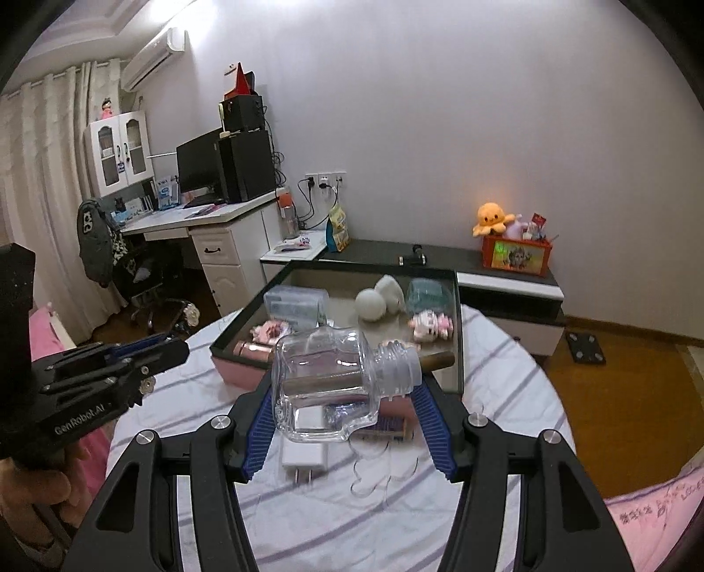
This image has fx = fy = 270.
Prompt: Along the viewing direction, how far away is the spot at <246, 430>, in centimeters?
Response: About 7.2cm

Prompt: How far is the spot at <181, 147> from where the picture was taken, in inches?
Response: About 54.3in

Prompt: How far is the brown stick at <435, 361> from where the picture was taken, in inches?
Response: About 4.1in

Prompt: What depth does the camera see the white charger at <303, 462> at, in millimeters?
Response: About 208mm

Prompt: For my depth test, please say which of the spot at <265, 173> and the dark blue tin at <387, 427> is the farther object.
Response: The spot at <265, 173>

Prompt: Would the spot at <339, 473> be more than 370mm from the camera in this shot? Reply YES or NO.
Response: NO

